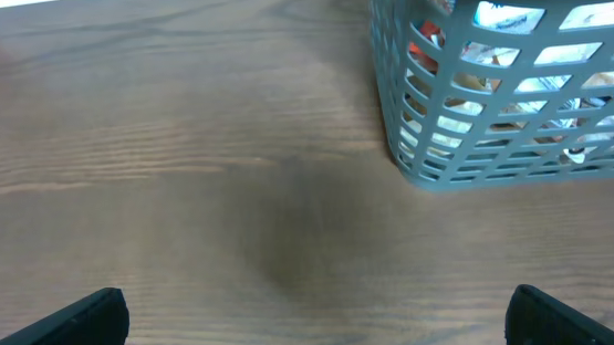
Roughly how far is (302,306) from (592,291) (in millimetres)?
257

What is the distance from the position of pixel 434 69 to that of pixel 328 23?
1.044 feet

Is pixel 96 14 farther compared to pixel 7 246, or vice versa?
pixel 96 14

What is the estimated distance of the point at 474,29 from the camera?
0.165 meters

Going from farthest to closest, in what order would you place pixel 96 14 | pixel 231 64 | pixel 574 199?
pixel 96 14 > pixel 231 64 > pixel 574 199

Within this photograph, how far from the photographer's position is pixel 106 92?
1.543 feet

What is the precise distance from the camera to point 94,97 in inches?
18.37

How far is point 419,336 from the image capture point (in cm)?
31.0

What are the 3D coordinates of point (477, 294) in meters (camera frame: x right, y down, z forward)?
(0.153, 0.110, 0.324)

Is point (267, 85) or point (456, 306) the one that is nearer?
point (456, 306)

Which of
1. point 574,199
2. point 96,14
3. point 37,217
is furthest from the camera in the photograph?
point 96,14

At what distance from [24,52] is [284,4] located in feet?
1.279

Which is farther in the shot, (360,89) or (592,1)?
(360,89)

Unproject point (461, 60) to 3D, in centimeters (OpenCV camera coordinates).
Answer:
(7.8, -5.7, 18.5)

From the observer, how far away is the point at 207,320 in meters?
0.327

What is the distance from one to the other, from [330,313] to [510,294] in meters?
0.162

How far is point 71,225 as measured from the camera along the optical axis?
38.2 cm

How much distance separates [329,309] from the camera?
1.068 feet

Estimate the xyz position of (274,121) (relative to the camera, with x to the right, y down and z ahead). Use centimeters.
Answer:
(-3.9, -6.1, 42.9)

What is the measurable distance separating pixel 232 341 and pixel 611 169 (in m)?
0.382

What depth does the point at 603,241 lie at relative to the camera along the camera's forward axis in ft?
1.109

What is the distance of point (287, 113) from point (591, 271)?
1.118 feet

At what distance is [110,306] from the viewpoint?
88 millimetres
